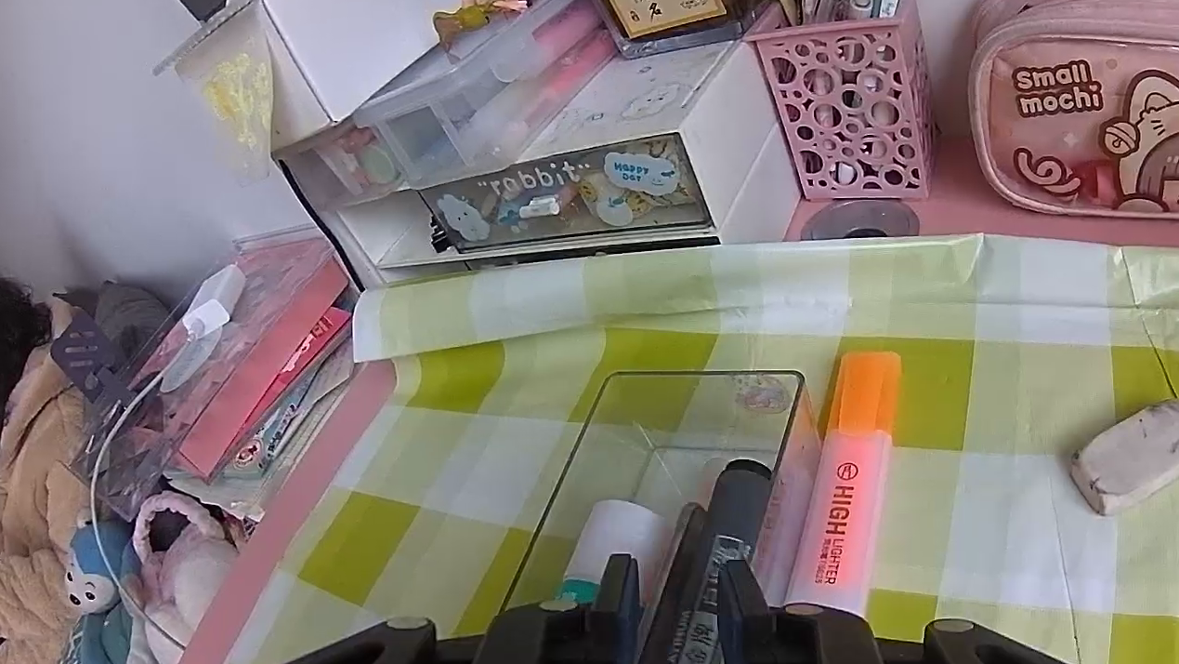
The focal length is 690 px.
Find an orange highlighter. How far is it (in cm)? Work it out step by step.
Position in the image: (854, 475)
Opposite edges: (817, 473), (886, 486)
Size in pixels = √((886 − 817)² + (486 − 473)²) = 70 px
Actual size ≈ 2.3 cm
Distance from the camera = focal length × actual size ÷ size in pixels = 690 × 2.3 ÷ 70 = 22.7 cm
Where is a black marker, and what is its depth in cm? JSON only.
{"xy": [733, 503], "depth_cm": 19.9}
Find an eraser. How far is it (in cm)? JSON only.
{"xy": [1142, 457], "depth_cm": 18.2}
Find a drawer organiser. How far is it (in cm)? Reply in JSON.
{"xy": [556, 187], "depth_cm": 27.9}
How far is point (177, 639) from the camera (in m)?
0.495
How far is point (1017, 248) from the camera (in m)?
0.248
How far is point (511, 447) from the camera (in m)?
0.303
